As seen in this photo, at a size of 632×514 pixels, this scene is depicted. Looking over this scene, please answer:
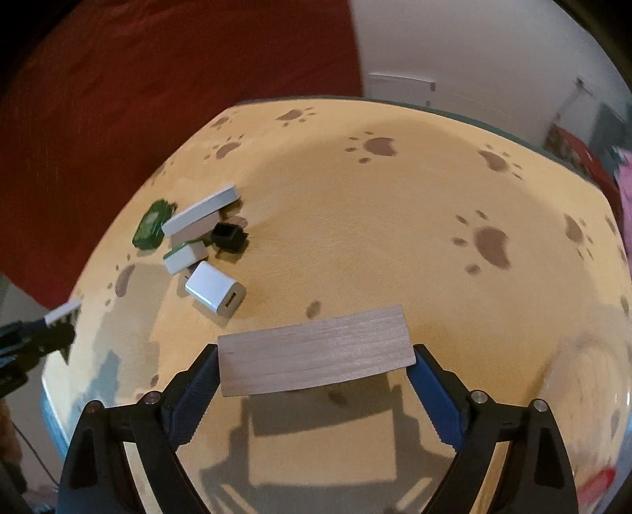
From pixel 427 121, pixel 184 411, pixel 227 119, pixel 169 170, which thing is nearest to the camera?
pixel 184 411

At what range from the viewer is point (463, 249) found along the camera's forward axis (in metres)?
0.170

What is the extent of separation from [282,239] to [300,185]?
0.224 ft

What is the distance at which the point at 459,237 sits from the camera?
17.6cm

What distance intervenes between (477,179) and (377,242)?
144 millimetres

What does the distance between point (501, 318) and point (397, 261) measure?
0.304 feet

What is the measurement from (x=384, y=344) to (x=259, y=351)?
0.055 m

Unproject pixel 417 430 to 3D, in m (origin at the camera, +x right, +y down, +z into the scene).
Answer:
(0.062, 0.094, 0.122)

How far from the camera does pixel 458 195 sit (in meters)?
0.195

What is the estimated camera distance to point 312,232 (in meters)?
0.203

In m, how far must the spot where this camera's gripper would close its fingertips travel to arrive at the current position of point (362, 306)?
0.051

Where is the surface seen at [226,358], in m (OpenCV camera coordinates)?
(-0.042, 0.036, 0.102)

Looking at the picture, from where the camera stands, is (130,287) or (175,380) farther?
(130,287)

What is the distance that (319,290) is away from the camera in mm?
177

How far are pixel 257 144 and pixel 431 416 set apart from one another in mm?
346

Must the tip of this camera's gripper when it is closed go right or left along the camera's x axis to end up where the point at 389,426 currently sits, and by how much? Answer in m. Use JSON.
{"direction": "right", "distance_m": 0.043}

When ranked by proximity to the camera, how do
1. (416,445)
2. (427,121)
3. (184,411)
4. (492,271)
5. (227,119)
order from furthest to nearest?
(227,119)
(427,121)
(492,271)
(416,445)
(184,411)

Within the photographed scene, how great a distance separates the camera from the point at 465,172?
0.207 m

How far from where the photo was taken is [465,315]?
0.148 meters

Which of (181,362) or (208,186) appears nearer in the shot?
(181,362)

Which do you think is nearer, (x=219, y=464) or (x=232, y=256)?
(x=219, y=464)

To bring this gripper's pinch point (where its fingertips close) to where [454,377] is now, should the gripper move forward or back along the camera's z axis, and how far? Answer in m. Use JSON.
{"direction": "back", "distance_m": 0.050}

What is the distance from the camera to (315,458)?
0.407 ft

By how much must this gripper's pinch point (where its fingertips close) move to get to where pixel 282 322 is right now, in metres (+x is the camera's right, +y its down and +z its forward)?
(-0.026, -0.006, 0.042)

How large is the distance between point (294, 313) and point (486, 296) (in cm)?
14.4

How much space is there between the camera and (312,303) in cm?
17.4

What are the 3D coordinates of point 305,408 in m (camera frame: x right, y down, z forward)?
(-0.008, 0.083, 0.141)
